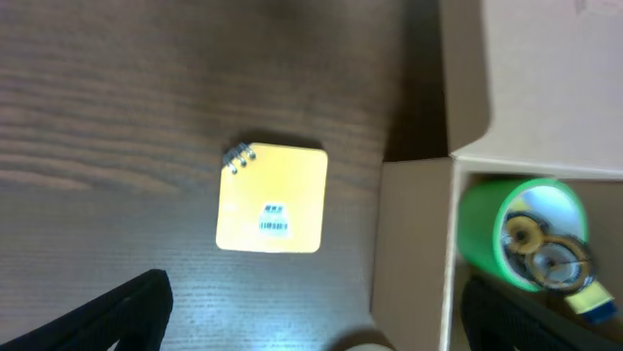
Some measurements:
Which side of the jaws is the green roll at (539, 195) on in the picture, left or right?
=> right
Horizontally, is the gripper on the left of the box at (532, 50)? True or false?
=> true
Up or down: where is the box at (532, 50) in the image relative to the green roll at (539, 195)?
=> up
